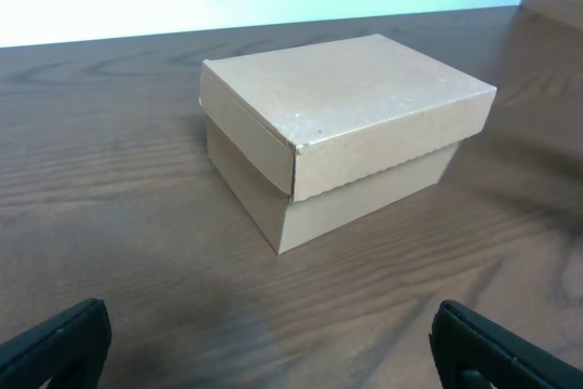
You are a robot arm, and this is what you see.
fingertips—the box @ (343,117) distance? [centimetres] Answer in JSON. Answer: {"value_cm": 16.2}
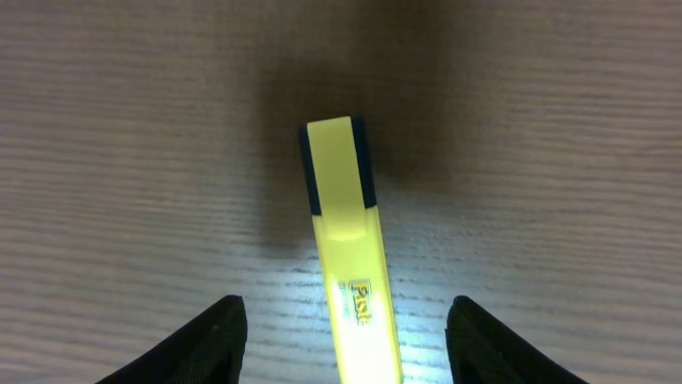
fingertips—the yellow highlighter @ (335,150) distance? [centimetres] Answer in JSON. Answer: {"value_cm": 5.2}
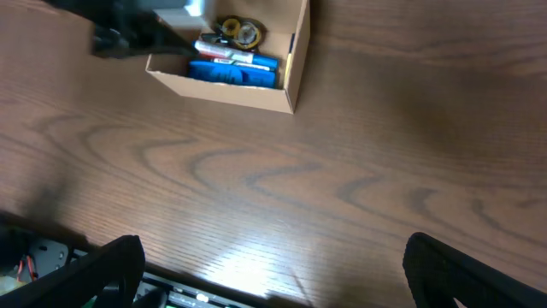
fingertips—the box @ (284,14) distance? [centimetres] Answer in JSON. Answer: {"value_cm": 38.6}
